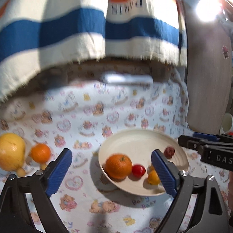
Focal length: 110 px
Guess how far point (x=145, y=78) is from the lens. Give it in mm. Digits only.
284
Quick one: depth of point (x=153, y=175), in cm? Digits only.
16.1
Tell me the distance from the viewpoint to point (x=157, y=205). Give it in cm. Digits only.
12.9
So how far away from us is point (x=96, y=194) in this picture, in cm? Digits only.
15.0
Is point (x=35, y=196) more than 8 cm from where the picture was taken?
No
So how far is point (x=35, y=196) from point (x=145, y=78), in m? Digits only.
0.315
